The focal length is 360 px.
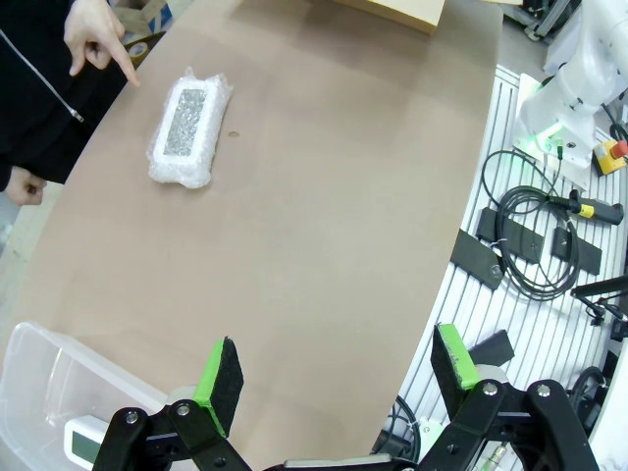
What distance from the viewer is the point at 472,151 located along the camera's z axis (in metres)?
0.510

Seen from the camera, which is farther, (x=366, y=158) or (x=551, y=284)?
(x=551, y=284)

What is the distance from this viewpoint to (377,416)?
42.3 centimetres

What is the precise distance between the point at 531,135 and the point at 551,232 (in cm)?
21.8

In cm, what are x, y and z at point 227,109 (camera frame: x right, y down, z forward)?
(-13.2, -19.9, 51.3)

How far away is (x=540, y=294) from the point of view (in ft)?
1.915

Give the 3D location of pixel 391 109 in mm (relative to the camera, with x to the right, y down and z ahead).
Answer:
(121, -201, 520)

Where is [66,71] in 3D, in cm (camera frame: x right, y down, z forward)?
(-43.7, -29.6, 46.9)

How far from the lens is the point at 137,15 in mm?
1449

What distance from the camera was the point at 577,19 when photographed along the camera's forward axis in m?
1.237

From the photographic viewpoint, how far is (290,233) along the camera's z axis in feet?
1.553

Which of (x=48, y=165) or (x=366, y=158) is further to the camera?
(x=48, y=165)

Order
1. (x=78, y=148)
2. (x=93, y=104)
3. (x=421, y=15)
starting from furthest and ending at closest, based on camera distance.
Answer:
(x=78, y=148) > (x=93, y=104) > (x=421, y=15)

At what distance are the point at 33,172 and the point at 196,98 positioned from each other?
0.434 metres

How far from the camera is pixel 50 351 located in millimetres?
402

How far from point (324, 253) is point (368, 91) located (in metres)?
0.269

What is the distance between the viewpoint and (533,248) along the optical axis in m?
0.615

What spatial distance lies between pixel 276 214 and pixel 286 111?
0.164m

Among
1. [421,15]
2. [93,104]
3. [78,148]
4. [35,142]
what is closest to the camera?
[421,15]

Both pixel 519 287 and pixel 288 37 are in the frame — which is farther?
pixel 519 287

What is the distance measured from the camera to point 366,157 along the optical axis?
0.501 metres

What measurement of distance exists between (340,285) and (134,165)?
355mm

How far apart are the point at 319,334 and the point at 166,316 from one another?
20.6 centimetres
